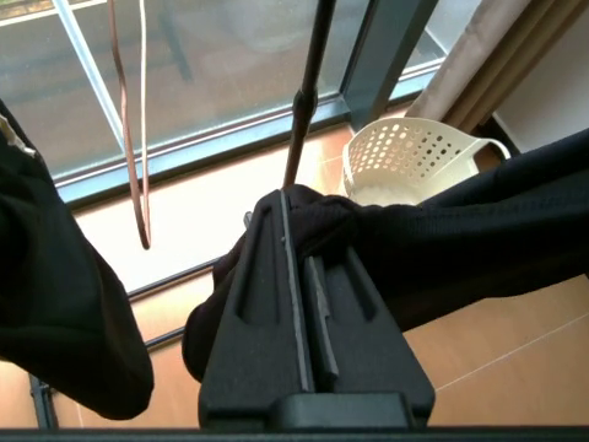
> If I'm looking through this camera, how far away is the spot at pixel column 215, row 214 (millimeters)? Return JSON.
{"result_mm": 1386}
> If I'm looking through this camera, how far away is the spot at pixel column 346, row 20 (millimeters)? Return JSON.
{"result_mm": 1276}
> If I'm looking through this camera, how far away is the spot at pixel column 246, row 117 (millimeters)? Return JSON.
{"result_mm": 1485}
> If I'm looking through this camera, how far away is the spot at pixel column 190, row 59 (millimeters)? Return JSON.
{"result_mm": 1146}
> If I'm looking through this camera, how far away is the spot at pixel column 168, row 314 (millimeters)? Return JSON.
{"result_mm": 1232}
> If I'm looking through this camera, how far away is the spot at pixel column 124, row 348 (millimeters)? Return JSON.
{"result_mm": 505}
